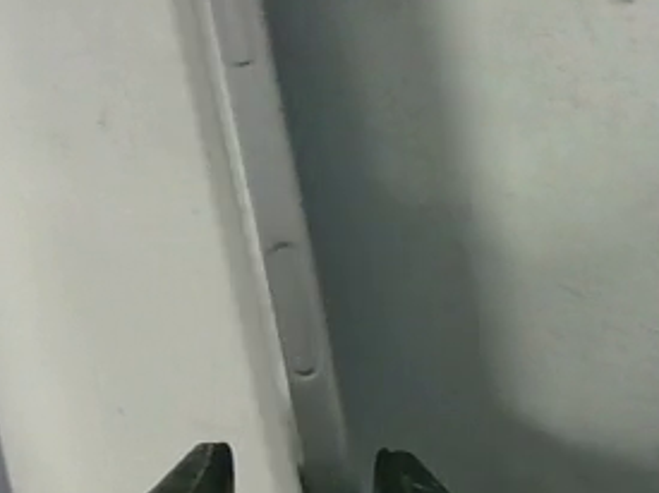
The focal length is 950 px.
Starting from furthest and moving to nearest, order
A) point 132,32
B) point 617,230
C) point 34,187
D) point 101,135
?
point 34,187
point 101,135
point 132,32
point 617,230

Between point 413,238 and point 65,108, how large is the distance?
15.5 cm

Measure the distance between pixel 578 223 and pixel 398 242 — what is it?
38 mm

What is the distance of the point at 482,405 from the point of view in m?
0.142

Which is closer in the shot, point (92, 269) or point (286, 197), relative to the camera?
point (286, 197)

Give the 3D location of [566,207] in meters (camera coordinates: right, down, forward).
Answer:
(0.030, -0.005, 0.121)

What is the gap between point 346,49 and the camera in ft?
0.504

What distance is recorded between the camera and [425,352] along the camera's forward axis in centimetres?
15.1

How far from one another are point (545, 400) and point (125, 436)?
0.191m

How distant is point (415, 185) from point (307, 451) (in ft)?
0.145

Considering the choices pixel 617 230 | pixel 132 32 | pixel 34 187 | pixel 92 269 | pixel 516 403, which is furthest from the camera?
pixel 34 187

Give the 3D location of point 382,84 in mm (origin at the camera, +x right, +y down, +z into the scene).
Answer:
(8, -24, 148)

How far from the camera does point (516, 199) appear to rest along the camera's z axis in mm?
128

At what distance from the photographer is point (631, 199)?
4.42 inches

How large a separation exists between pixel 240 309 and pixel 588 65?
10.9 centimetres

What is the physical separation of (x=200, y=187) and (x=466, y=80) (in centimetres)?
9.1

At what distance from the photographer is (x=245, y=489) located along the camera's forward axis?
22.3 centimetres

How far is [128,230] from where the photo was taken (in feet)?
0.828

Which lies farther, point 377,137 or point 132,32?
point 132,32

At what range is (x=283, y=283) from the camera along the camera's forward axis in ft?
0.423

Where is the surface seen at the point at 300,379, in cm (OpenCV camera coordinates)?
(-0.4, 1.8, 12.6)

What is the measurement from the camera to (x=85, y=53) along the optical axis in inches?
9.80

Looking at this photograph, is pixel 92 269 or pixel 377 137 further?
pixel 92 269
